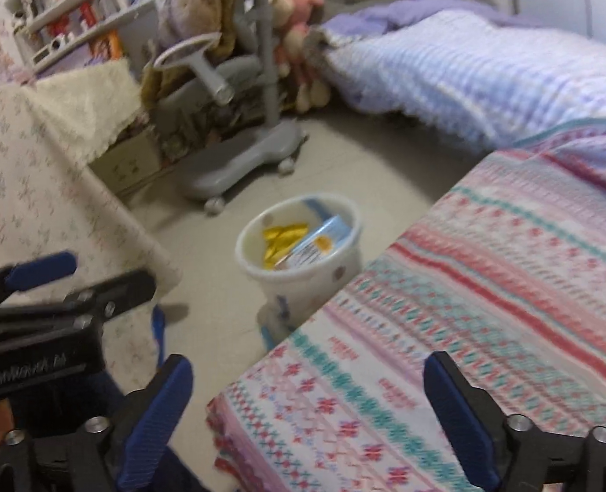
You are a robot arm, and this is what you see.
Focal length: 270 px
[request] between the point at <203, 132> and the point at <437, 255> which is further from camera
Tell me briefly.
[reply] The point at <203, 132> is the more distant one.
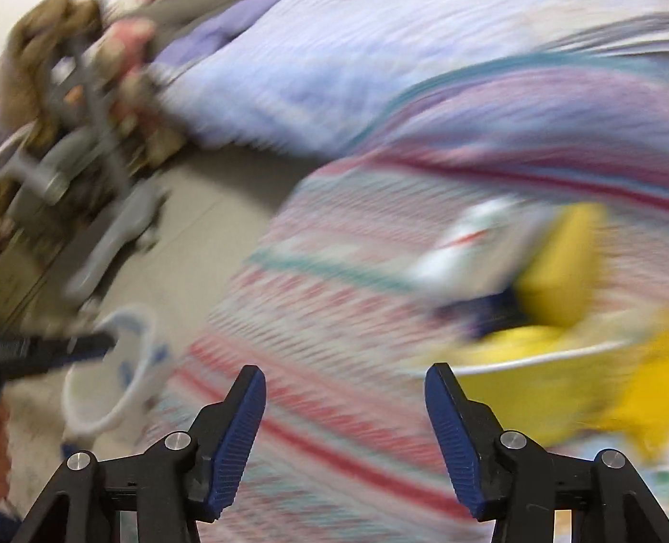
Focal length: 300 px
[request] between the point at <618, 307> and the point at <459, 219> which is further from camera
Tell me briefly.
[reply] The point at <459, 219> is the more distant one.
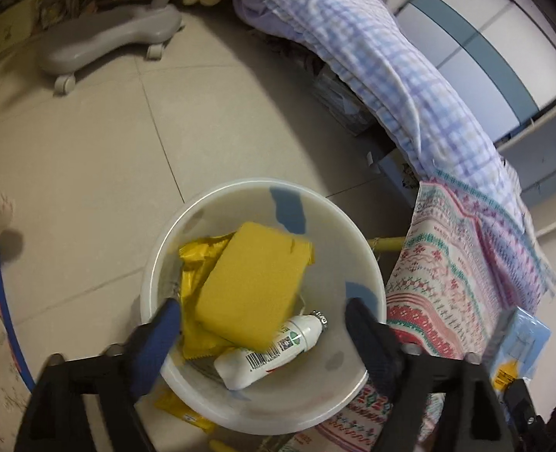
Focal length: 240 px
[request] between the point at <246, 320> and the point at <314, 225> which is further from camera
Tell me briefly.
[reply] The point at <314, 225> is the more distant one.
